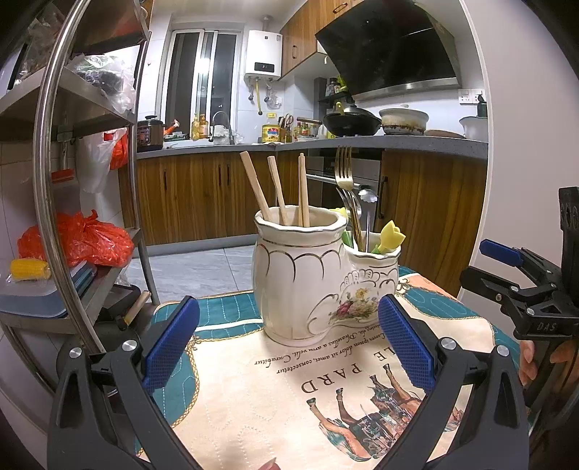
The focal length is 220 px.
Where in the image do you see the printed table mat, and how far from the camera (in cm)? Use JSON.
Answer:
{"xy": [271, 397], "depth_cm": 15.3}

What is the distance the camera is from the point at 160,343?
0.068 m

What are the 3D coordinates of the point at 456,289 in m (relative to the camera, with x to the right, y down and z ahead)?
(0.459, 0.141, 0.462)

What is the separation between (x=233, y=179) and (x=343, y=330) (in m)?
1.479

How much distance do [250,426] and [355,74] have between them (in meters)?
1.706

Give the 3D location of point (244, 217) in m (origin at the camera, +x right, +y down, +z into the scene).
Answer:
(-0.327, -0.155, 1.671)

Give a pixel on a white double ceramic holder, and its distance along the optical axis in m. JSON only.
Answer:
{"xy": [307, 281], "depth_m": 0.178}

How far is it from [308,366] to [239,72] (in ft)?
7.916

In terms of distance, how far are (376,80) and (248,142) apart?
128.4cm

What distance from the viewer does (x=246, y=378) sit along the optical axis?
0.561ft

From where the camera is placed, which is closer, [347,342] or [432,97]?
[347,342]

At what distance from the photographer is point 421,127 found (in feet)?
2.497

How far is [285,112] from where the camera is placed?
191.5cm

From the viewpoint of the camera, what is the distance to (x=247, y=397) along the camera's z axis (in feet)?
0.496

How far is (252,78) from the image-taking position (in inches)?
68.00

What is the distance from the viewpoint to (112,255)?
1.358 ft

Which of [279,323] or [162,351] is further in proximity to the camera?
[279,323]

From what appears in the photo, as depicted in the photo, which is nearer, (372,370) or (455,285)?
(372,370)

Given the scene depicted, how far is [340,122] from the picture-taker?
3.582 feet
